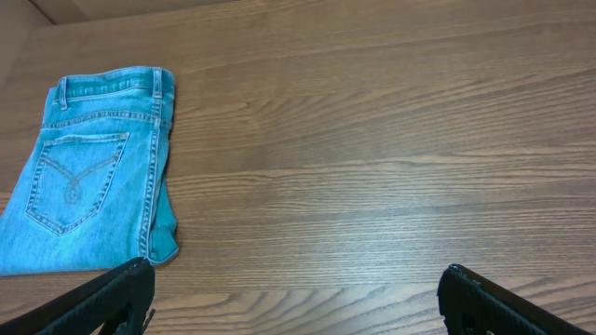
the spot at [134, 194] depth value:
39 cm
line length the spot at [261, 86] to the spot at [134, 194]:
25 cm
the spot at [120, 254] depth from viewpoint:
36 cm
3D dist the spot at [144, 169] to the spot at [120, 254]:
11 cm
depth of the spot at [144, 169]:
41 cm
